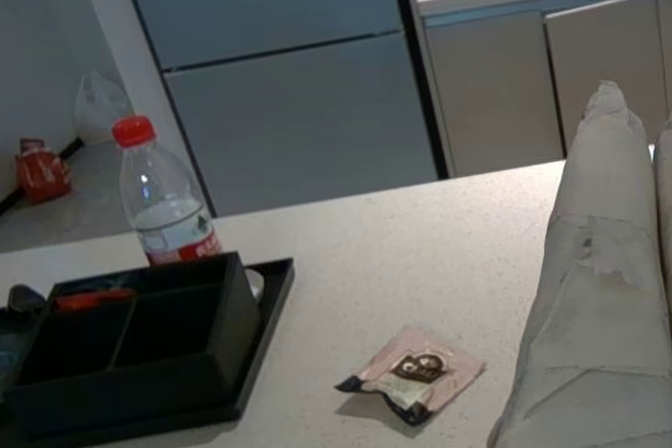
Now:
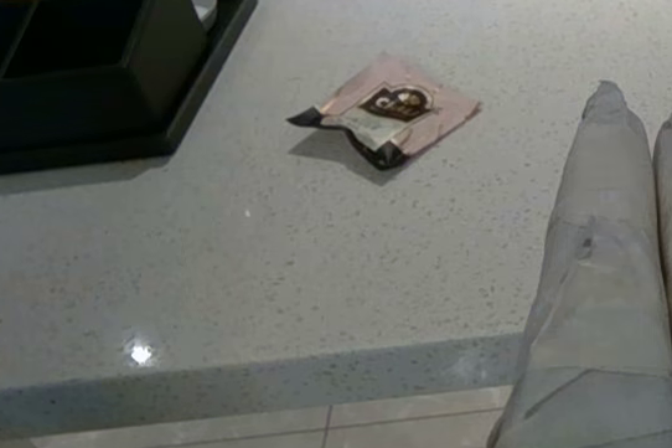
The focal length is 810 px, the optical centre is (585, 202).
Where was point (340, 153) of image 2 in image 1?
[377, 411]
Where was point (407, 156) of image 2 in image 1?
[431, 412]
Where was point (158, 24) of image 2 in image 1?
[231, 314]
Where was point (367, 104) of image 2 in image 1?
[396, 369]
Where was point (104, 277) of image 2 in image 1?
out of view
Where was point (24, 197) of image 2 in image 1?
out of view
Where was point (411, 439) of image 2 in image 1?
out of view
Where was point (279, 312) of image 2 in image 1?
out of view
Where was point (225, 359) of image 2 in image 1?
out of view
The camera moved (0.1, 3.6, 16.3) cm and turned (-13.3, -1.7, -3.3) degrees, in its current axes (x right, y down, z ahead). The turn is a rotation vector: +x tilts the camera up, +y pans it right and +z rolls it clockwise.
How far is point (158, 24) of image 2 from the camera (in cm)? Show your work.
Same point in image 1: (231, 314)
Lens distortion: small
With the camera's turn undone = (231, 314) rotated by (13.3, 1.7, 3.3) degrees = (260, 105)
Disparity in x = 260 - 158 = 102 px
Pixels from centre = 260 - 585 = -325 px
Depth = (focal length · move right - pixels from centre · move ahead) / disparity = (810 · 0.1 - (-325) · 16.3) / 102 = (81 - (-5297.5)) / 102 = 5378.5 / 102 = 52.7 cm
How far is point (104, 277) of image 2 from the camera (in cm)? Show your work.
Same point in image 1: out of view, so can't triangulate
Depth ≈ 43.8 cm
